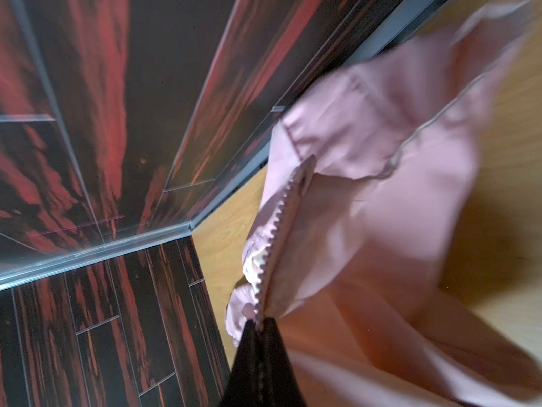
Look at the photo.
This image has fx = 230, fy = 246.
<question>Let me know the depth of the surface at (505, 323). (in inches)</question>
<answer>7.8</answer>
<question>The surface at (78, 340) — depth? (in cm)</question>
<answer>63.1</answer>
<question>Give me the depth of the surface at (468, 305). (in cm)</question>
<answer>21.5</answer>
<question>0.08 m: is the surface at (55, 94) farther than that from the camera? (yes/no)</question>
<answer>Yes</answer>
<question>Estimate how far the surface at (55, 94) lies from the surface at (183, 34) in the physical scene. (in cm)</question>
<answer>9.8</answer>
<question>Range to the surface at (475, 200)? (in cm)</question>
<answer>19.6</answer>
